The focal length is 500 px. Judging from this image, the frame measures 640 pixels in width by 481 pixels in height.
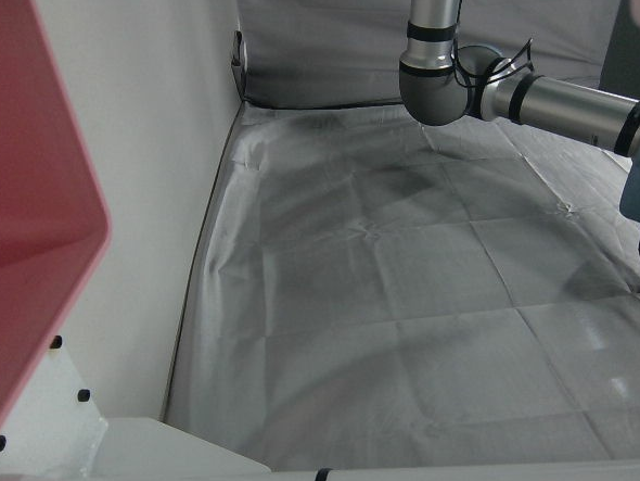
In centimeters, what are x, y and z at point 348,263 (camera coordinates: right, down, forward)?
(4.4, 3.5, 75.9)

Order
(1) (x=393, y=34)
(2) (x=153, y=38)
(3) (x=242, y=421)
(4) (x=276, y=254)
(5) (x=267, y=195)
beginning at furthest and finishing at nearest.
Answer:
(1) (x=393, y=34) → (5) (x=267, y=195) → (4) (x=276, y=254) → (2) (x=153, y=38) → (3) (x=242, y=421)

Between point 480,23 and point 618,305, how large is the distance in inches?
33.82

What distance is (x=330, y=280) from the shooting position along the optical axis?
0.730 m

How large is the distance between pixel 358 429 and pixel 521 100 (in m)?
0.625

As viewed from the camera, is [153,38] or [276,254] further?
[276,254]

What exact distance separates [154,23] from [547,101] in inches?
24.25

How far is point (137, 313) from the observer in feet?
1.767

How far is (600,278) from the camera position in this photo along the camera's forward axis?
0.709m

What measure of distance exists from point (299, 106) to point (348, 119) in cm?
20.5

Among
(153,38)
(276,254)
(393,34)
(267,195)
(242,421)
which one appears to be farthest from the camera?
(393,34)

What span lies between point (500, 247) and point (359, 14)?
740mm

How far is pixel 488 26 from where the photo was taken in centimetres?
125.9

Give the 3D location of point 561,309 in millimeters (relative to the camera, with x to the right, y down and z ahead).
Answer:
(324, 93, 673)

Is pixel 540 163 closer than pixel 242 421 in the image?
No

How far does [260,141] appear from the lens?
1082 mm

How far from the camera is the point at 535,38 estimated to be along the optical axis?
1.270 m

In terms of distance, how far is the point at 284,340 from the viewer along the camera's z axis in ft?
2.104

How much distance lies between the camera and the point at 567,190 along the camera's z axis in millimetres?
889

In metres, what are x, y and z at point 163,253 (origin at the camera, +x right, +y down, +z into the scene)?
(-0.201, 0.017, 0.640)

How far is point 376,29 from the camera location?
1.240 m

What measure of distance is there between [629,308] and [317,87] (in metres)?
0.894

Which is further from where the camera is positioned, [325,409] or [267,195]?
[267,195]
